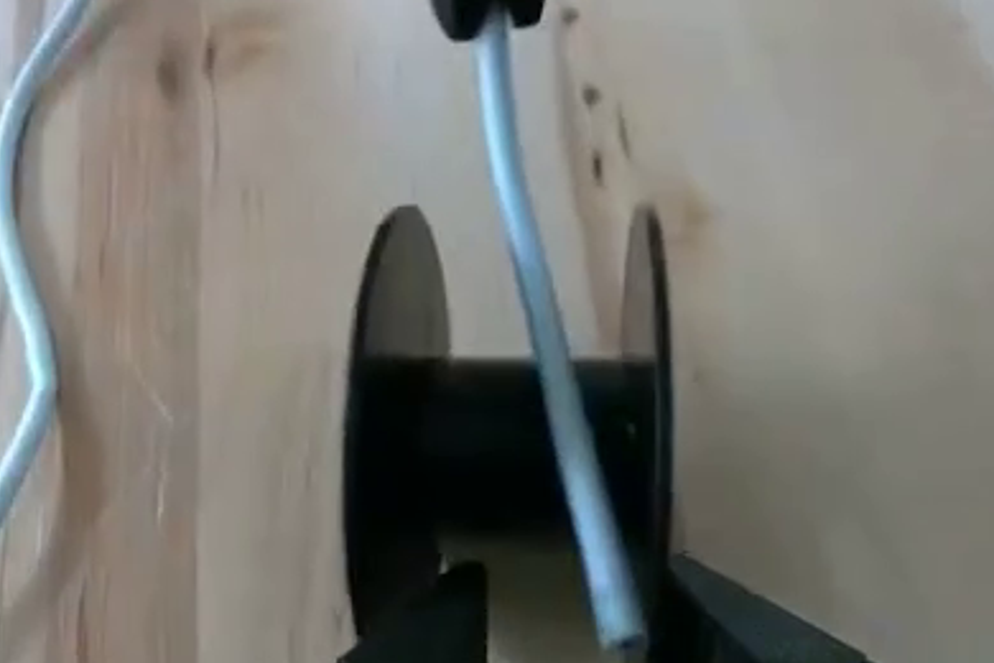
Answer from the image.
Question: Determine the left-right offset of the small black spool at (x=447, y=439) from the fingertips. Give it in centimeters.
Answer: left 1.6

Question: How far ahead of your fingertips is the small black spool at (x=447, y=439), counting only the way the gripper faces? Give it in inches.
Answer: 0.6

